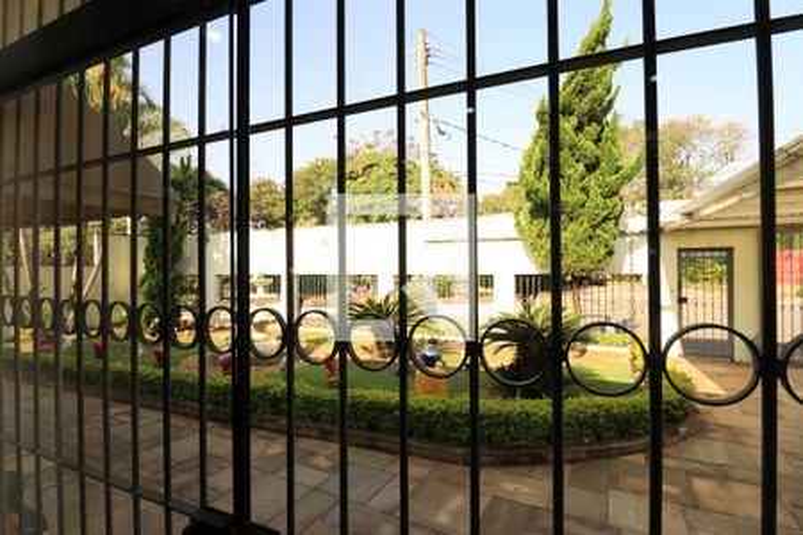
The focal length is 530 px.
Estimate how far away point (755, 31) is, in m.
0.903
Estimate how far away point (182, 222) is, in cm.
148.7
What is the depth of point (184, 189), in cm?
142.3
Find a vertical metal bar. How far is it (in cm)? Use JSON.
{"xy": [200, 263], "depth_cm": 125.0}
